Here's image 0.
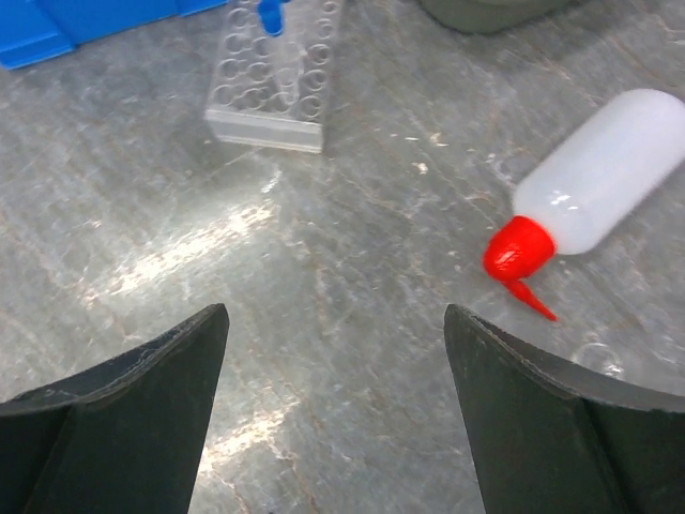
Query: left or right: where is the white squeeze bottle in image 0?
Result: Right
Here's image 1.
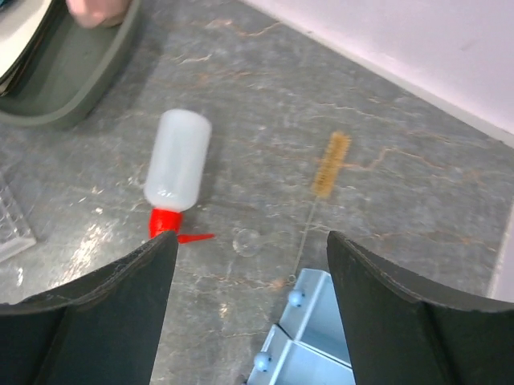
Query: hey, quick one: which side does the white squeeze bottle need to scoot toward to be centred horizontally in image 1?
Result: Right
